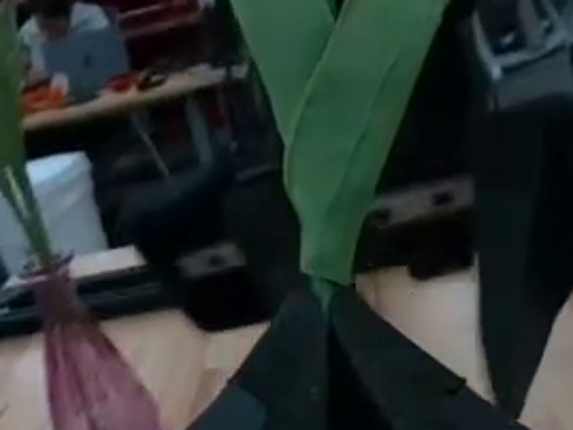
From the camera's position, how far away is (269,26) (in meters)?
0.124

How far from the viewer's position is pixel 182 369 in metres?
0.540

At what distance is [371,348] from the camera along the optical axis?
0.281 ft

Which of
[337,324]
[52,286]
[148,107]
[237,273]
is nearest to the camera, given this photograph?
[337,324]

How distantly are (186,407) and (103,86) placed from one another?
2.566m

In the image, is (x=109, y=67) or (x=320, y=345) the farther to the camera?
(x=109, y=67)

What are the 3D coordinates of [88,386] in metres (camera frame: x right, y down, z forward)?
(-0.121, 0.105, 0.418)

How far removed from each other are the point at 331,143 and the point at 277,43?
21 mm

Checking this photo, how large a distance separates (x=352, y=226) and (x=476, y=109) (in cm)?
9.2

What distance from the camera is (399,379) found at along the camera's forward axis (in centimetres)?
7.6

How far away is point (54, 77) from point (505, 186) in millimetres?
2940

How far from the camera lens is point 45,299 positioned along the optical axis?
40.6cm

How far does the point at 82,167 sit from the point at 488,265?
247.2 centimetres

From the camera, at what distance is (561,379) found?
1.398 feet

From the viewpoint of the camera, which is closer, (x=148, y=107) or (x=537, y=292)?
(x=537, y=292)

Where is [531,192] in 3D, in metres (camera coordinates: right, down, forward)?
(0.063, -0.006, 0.178)

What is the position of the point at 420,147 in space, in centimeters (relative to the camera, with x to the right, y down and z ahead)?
(4.1, -2.0, 21.0)

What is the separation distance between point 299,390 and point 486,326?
9.8cm

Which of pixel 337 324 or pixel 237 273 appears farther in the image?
pixel 237 273

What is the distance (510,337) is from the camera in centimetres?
15.8

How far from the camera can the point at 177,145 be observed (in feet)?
10.088

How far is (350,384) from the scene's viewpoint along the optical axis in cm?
8.4

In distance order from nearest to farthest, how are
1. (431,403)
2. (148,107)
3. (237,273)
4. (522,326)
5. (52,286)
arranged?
(431,403), (522,326), (237,273), (52,286), (148,107)
